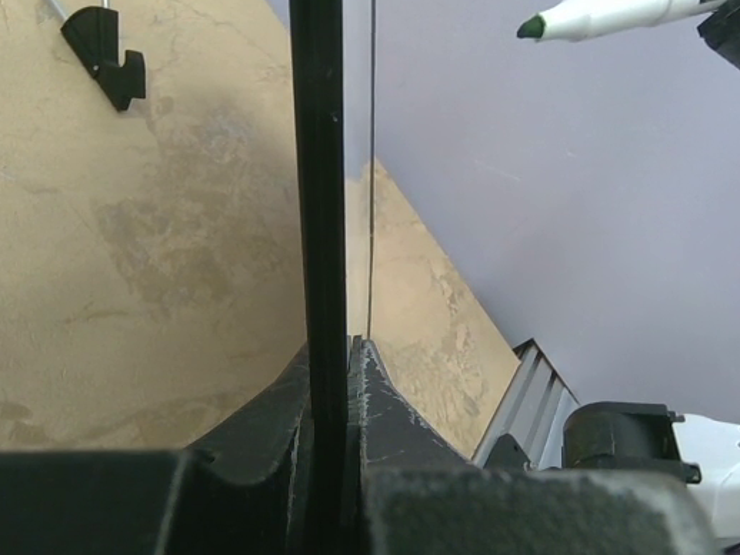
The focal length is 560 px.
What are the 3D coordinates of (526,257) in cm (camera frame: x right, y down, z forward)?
(18.5, -2.4, 65.5)

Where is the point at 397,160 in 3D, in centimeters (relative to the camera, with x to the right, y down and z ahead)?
(3.5, -14.5, 68.5)

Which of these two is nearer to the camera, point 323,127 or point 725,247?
point 323,127

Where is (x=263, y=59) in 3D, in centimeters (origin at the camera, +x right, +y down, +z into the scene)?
(-11.2, -23.0, 58.0)

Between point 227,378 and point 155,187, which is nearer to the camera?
point 227,378

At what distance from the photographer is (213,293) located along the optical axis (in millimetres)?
358

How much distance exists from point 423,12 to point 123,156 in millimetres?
407

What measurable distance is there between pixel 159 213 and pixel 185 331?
8.6cm

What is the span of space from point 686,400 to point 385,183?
420 mm

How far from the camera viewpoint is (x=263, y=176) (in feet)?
1.534

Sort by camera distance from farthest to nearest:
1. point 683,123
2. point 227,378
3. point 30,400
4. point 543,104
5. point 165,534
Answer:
point 543,104 > point 683,123 > point 227,378 > point 30,400 > point 165,534

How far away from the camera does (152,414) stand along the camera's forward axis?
0.285 meters

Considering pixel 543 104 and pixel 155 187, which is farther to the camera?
pixel 543 104

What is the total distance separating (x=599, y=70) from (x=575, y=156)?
90 millimetres

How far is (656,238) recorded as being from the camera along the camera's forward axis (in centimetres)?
59.0

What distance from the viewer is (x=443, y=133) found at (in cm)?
65.2

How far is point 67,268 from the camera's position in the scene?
294 millimetres

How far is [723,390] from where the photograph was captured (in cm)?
60.6

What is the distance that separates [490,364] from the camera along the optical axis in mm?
586

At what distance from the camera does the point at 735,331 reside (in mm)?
584

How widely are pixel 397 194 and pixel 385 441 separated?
57.2cm

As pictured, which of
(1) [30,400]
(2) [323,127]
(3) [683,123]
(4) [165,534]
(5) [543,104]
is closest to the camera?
(4) [165,534]

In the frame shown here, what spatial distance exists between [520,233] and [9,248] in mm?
517
